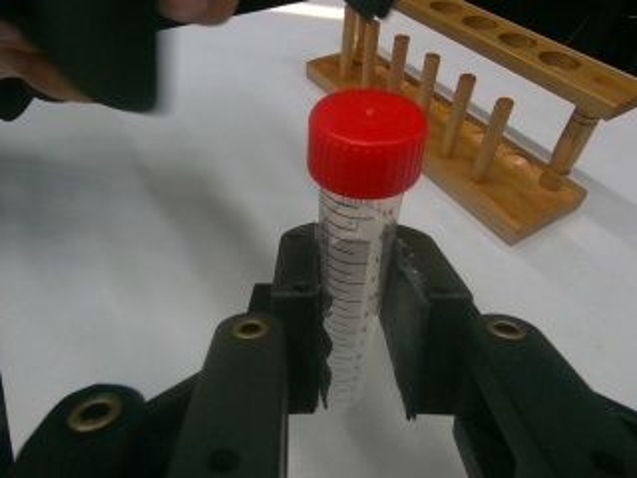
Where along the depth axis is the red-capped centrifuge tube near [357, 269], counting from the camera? Looks like 8.4 centimetres.
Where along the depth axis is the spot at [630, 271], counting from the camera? Looks like 25.3 centimetres.
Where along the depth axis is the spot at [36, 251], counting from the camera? Looks like 24.9 centimetres.
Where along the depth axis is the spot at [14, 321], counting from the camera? Looks like 21.7 centimetres.
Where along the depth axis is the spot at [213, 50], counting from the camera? Looks like 42.9 centimetres.
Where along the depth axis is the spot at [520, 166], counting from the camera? Looks like 29.4 centimetres.
